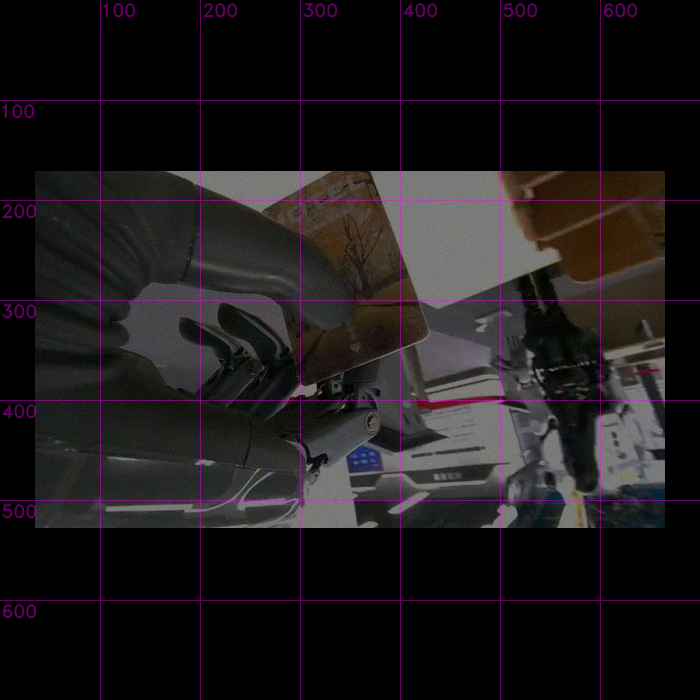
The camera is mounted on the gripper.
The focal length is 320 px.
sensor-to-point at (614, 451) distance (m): 1.55
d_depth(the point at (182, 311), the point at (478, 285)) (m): 1.55
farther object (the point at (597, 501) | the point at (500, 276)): point at (597, 501)
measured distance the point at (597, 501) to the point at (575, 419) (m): 0.42
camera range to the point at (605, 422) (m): 1.58
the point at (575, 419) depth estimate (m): 1.63
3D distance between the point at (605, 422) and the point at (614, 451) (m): 0.14
